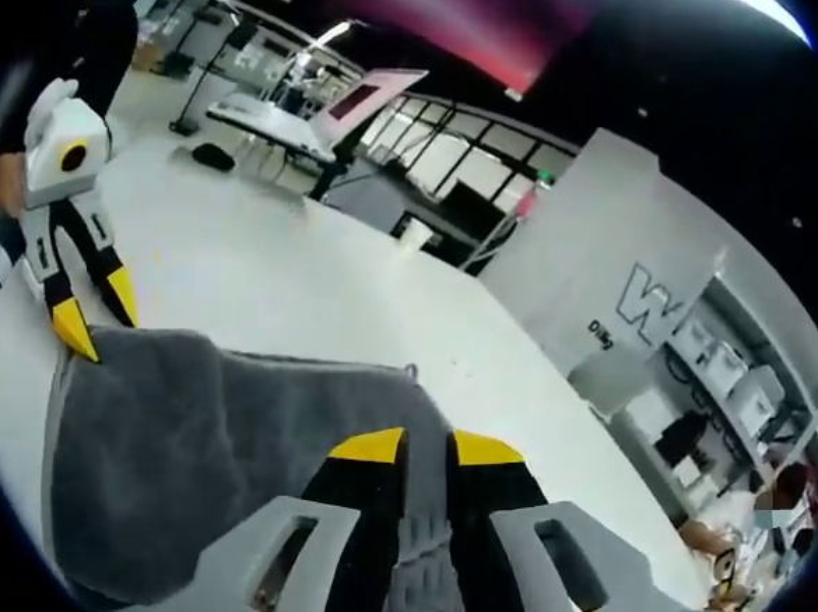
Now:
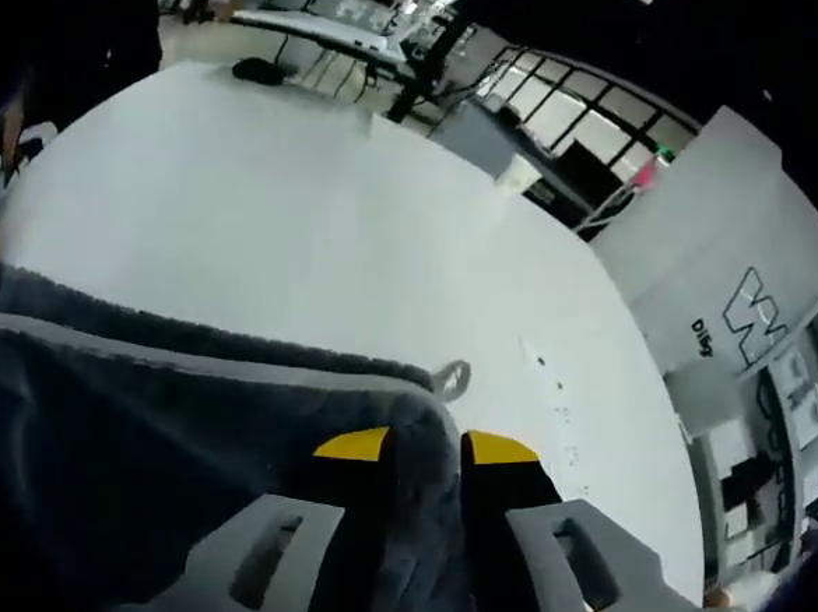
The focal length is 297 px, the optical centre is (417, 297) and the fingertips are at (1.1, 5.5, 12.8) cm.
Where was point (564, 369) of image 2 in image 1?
[485, 380]
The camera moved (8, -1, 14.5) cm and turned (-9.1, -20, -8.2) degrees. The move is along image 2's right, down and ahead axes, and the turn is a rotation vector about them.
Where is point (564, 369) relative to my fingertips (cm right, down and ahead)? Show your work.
In image 1: (485, 380)
Lens distortion: too large to triangulate
Estimated depth ≈ 29.5 cm
Right of the camera ≈ 16.3 cm
Down from the camera ≈ 8.0 cm
From the fingertips = (right, down, depth) - fingertips = (16.3, 8.0, 29.5) - (1.1, 5.5, 12.8) = (15.2, 2.5, 16.7) cm
Would closing now pinch that exact spot? no
